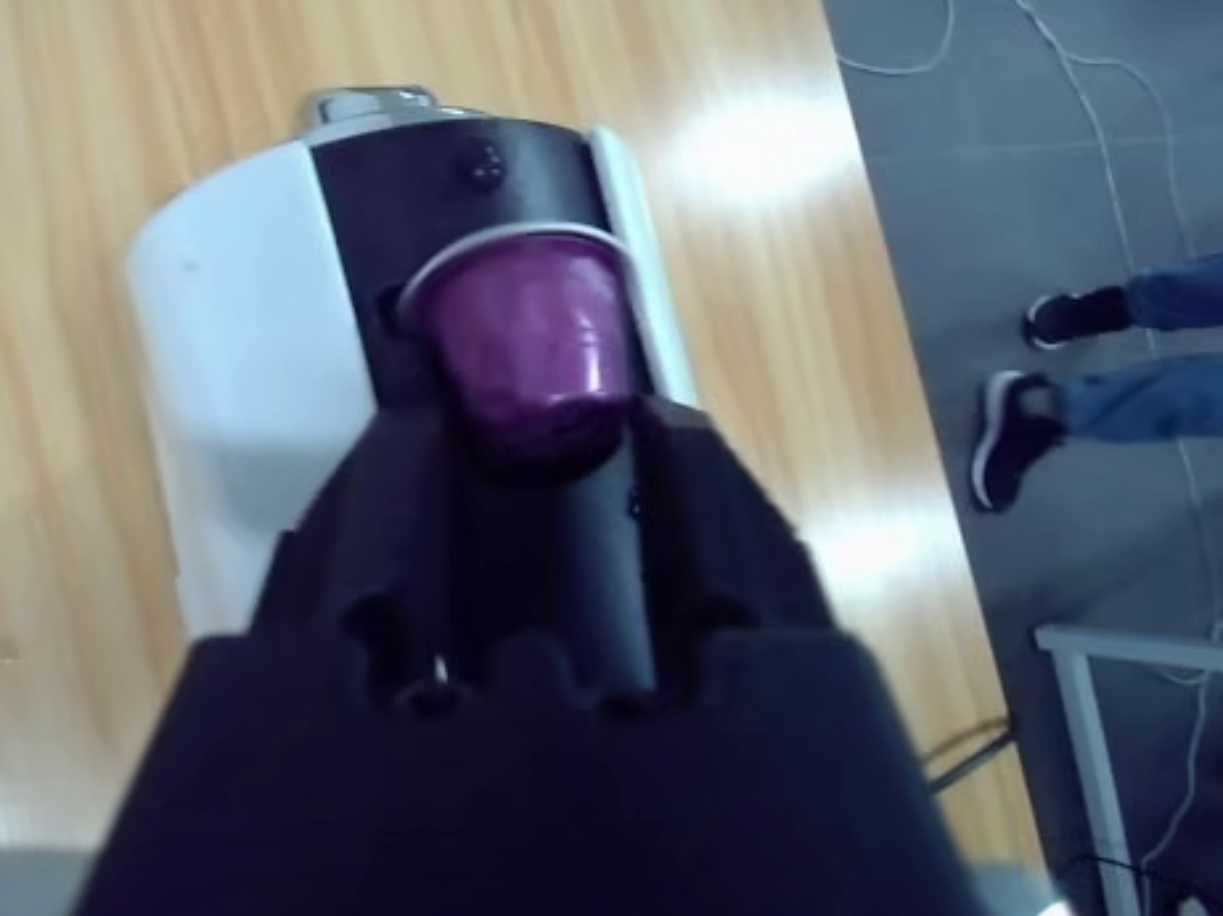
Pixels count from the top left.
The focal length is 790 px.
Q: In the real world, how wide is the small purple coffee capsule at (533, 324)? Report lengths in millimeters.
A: 29 millimeters
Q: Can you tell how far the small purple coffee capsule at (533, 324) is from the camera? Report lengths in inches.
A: 4.5 inches
